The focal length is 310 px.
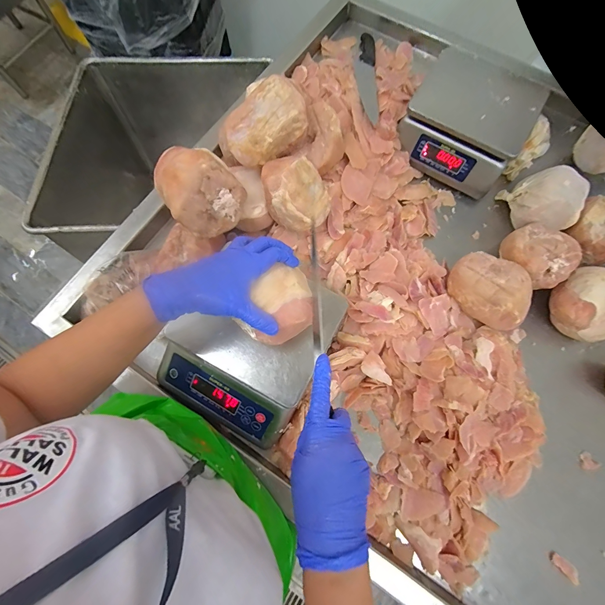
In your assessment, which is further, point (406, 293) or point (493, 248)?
point (493, 248)

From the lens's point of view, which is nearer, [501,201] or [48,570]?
[48,570]

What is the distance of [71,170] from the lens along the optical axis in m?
1.095

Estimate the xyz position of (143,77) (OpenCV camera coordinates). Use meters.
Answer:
(-0.535, -0.760, 1.033)

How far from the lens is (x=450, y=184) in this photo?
0.658m

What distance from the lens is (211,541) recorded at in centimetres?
23.6

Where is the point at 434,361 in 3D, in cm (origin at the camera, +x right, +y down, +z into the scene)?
(22.4, 10.0, 52.0)

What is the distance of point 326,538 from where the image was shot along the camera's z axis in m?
0.266

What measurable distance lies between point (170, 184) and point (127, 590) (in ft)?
1.495

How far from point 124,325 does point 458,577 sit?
590 mm

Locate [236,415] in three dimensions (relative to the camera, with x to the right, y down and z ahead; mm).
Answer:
(-103, 176, 480)

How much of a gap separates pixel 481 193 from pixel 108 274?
75.6 cm

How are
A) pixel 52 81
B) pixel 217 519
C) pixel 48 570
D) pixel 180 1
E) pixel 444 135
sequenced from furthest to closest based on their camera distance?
pixel 52 81
pixel 180 1
pixel 444 135
pixel 217 519
pixel 48 570

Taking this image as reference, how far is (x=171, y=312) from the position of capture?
12.64 inches

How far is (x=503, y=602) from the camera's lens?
455mm

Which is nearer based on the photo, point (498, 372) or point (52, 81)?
point (498, 372)

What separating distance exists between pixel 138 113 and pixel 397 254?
114.4 cm

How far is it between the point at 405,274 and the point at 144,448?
484 millimetres

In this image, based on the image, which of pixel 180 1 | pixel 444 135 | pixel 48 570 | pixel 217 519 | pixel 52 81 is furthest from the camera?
pixel 52 81

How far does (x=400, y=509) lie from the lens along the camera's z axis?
474mm

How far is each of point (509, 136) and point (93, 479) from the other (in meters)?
0.787

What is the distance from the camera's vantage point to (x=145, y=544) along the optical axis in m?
0.205

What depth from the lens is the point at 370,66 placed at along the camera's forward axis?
2.315ft
